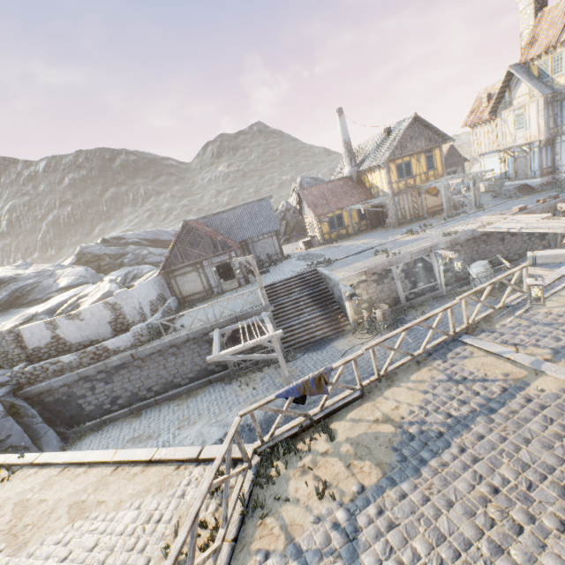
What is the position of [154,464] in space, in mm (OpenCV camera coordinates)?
(-3339, 4739, 7344)

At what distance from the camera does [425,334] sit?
49.0ft

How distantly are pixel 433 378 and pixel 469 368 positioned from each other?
3.13 ft

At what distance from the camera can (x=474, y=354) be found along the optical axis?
7758mm

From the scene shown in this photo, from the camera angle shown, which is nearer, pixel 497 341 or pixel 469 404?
pixel 469 404

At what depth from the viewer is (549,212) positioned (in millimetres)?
19391

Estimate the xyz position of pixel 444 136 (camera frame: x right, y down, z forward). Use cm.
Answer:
(1430, -1290, 2494)

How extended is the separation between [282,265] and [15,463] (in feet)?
65.0

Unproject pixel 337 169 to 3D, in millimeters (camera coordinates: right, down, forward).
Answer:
(7007, -14406, 35875)

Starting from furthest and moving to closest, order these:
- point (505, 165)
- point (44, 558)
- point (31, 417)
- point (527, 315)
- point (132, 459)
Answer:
1. point (505, 165)
2. point (31, 417)
3. point (527, 315)
4. point (132, 459)
5. point (44, 558)

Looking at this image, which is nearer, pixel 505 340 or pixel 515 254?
pixel 505 340

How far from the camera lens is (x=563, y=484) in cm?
447

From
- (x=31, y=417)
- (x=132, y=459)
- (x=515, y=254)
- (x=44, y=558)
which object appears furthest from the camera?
(x=515, y=254)

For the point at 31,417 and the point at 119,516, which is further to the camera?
the point at 31,417

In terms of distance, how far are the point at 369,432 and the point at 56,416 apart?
17289 mm

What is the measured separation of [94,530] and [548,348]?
1149 centimetres

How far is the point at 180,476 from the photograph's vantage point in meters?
6.75

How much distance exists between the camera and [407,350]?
1413cm

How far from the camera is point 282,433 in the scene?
6.88 meters

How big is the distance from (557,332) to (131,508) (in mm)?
11489

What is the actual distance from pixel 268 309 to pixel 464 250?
44.1 feet

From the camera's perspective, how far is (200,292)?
2164 cm

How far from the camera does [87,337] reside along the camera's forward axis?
16.1 m
